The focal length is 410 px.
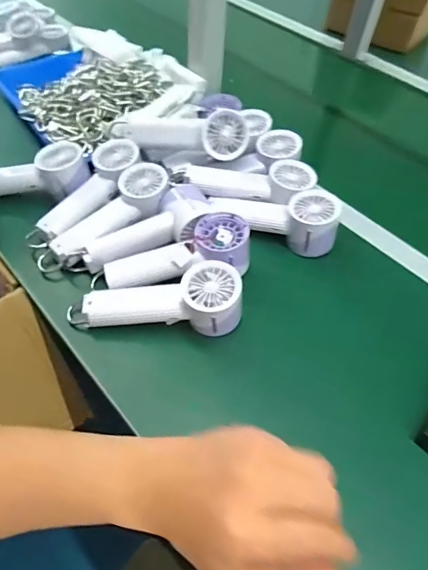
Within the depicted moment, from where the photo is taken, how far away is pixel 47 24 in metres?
0.89

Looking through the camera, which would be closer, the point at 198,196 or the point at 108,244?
the point at 108,244

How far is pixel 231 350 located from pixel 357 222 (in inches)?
10.05

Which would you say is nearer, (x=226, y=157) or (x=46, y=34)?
(x=226, y=157)

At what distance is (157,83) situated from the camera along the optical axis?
2.305 feet

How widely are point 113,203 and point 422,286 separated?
0.41 metres

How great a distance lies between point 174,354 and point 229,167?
0.937 feet

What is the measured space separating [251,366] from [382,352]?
0.571 ft

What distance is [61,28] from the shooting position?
0.91 m

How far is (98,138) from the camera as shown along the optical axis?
63.0 cm

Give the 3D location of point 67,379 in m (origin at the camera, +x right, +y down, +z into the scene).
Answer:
(-0.201, 0.131, 0.551)

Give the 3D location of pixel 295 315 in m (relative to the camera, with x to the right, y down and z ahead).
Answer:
(0.116, 0.044, 0.588)

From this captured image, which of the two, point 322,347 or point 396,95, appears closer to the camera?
point 322,347

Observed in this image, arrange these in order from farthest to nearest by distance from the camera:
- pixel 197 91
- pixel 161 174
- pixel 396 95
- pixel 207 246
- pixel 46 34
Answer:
pixel 396 95 → pixel 46 34 → pixel 197 91 → pixel 161 174 → pixel 207 246

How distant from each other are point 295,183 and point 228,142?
0.348 ft

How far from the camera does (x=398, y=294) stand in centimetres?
54.8

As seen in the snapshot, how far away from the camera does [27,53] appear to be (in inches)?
34.10

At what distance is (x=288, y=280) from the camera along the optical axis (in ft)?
1.94

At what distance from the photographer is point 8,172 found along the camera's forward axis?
22.10 inches

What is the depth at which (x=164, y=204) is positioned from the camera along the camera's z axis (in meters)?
0.52

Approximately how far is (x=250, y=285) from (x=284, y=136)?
21.8 centimetres

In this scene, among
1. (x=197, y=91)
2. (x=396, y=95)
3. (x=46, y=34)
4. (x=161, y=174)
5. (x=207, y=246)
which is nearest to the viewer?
(x=207, y=246)

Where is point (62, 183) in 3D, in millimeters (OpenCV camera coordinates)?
(-202, -135, 547)
